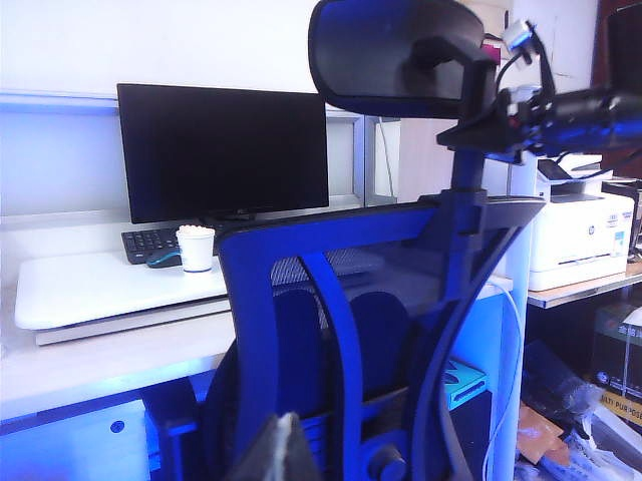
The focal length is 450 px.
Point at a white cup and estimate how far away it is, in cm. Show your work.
Location: (196, 249)
Opposite edges: (195, 225), (195, 272)
Span in the image = 272 - 225 = 47 px
Actual span: about 9.6 cm
Depth = focal length * actual span / span in the image = 450 * 9.6 / 47 = 91.9 cm
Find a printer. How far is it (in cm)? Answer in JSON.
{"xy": [582, 235], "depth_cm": 126.6}
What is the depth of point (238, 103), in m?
1.207
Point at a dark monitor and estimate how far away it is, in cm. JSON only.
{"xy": [220, 150], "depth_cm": 120.5}
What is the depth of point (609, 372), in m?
1.539
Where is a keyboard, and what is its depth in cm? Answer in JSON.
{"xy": [150, 243], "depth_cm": 110.8}
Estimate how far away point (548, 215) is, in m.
1.158
